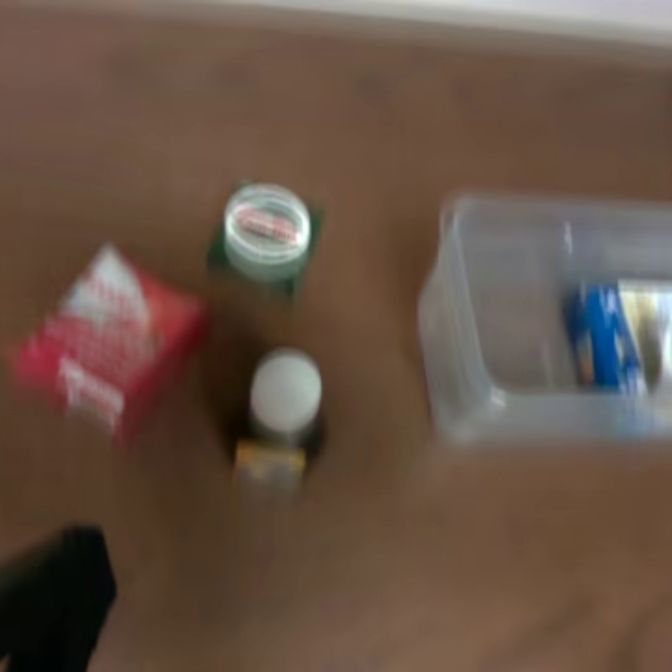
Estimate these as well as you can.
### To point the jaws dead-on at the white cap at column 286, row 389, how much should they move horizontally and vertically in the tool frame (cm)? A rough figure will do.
Left by 4 cm, down by 6 cm.

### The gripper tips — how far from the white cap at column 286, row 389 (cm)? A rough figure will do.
17 cm.

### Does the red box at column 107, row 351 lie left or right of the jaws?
Left.

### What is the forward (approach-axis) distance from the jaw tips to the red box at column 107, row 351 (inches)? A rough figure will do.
9 in.

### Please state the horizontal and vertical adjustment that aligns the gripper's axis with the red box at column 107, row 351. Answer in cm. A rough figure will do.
Left by 15 cm, down by 8 cm.

